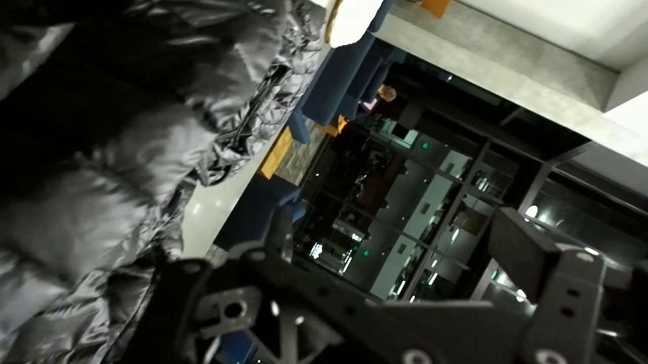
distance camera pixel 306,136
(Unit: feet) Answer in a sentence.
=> The range from the camera to pixel 306,136 is 10.0 feet.
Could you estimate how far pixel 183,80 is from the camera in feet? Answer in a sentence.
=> Pixel 183,80 is at a depth of 0.6 feet.
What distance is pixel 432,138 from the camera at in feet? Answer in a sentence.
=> Seen from the camera, pixel 432,138 lies at a depth of 23.7 feet.
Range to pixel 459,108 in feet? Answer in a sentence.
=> Measured from the camera, pixel 459,108 is 22.5 feet away.
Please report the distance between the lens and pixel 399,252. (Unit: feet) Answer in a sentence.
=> Looking through the camera, pixel 399,252 is about 23.3 feet away.
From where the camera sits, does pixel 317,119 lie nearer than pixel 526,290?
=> No.
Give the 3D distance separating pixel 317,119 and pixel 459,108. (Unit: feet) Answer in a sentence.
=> Going straight from pixel 317,119 to pixel 459,108 covers 16.4 feet.
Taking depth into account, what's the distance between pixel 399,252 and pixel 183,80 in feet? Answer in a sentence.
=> As the crow flies, pixel 399,252 to pixel 183,80 is 23.6 feet.
